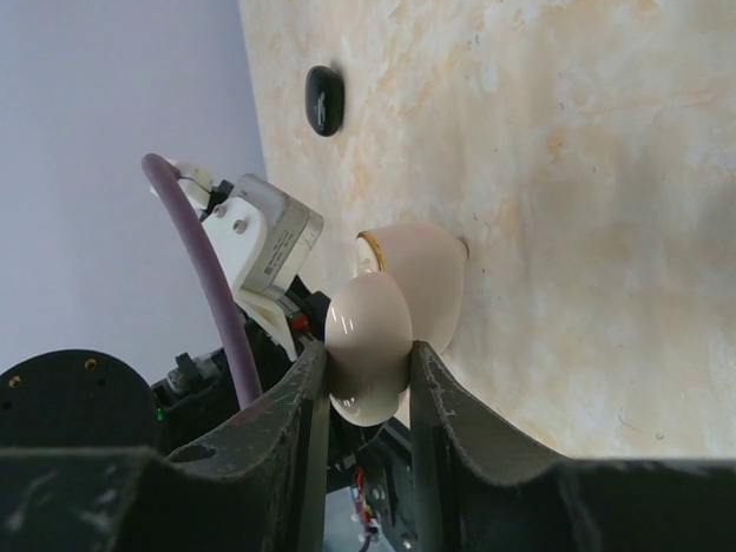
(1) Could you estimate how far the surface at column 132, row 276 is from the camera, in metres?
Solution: About 0.751 metres.
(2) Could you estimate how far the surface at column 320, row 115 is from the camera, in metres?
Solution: About 0.423 metres.
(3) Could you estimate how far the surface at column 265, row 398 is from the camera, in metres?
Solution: About 0.101 metres.
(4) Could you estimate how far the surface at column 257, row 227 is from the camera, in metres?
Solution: About 0.200 metres.
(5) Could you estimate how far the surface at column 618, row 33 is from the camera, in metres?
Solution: About 0.174 metres.
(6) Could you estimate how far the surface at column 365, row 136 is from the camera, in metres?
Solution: About 0.396 metres.
